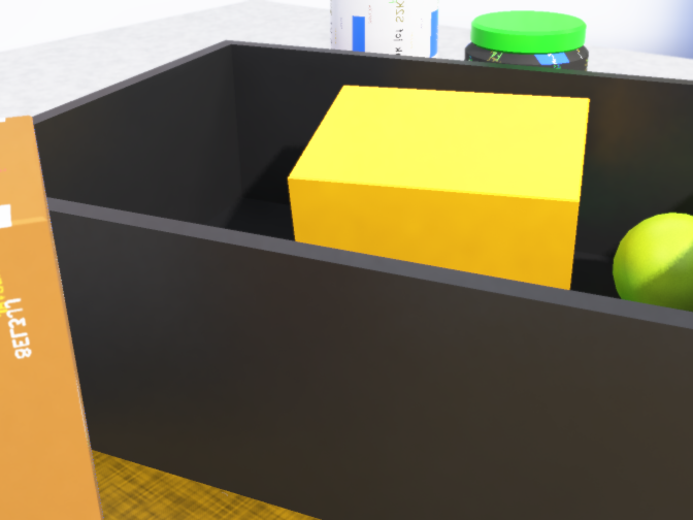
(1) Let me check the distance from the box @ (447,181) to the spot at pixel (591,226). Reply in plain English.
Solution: Measured point to point, the box @ (447,181) and the spot at pixel (591,226) are 167 millimetres apart.
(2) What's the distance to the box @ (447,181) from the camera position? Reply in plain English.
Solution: The depth of the box @ (447,181) is 440 millimetres.
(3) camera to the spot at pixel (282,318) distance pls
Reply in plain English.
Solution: Along the camera's viewing axis, the spot at pixel (282,318) is 325 millimetres out.
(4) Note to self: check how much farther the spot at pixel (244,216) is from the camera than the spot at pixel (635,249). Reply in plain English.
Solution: Behind the spot at pixel (635,249), at a greater camera distance, sits the spot at pixel (244,216), by 169 millimetres.
